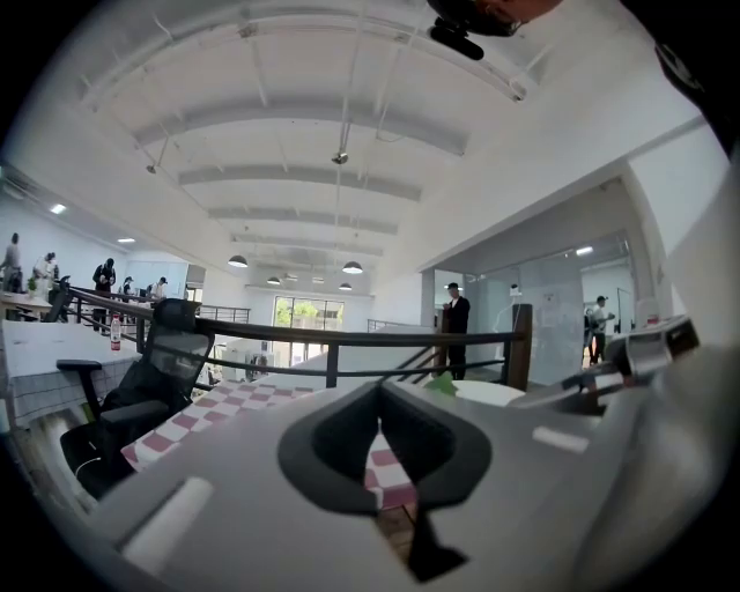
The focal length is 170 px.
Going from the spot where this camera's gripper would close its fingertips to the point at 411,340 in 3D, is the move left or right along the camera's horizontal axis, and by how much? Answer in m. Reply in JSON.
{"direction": "right", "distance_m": 0.209}

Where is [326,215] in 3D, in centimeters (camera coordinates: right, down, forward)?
(-123.1, -209.7, 423.5)

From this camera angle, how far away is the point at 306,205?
3.80 meters

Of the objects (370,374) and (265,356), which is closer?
(370,374)

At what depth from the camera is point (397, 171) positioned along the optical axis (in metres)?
2.83

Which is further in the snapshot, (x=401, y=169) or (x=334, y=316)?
(x=334, y=316)

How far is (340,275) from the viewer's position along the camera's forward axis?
5.95 meters

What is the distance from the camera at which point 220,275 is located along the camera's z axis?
430.9cm

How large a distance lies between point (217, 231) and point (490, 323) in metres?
7.83

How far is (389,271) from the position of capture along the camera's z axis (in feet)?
17.35

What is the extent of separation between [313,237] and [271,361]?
13.948 feet

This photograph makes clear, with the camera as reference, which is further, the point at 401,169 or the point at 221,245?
the point at 221,245

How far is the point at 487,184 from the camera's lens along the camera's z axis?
1.67m

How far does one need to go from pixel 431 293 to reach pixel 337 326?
3339mm

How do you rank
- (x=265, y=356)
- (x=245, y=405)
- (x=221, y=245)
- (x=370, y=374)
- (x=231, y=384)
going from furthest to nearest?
(x=265, y=356), (x=221, y=245), (x=370, y=374), (x=231, y=384), (x=245, y=405)

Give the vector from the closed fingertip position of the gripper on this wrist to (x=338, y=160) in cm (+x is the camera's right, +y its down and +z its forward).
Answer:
(-41.7, -161.2, 157.8)

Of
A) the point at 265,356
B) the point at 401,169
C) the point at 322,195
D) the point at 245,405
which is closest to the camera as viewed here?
the point at 245,405

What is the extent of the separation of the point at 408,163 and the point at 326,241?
3413mm

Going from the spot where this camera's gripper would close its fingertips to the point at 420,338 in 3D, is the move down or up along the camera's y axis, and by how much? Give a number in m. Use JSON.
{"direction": "down", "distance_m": 0.202}

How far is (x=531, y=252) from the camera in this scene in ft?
9.31

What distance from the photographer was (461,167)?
81.80 inches

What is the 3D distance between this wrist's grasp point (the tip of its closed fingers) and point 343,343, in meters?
0.84

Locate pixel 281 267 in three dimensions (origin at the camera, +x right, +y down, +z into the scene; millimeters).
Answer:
(-3178, -981, 5574)

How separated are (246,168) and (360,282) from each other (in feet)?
14.93

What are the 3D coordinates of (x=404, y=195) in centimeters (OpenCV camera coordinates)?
(61.8, -206.4, 329.0)

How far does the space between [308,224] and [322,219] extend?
430 mm

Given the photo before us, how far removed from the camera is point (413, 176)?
113.93 inches
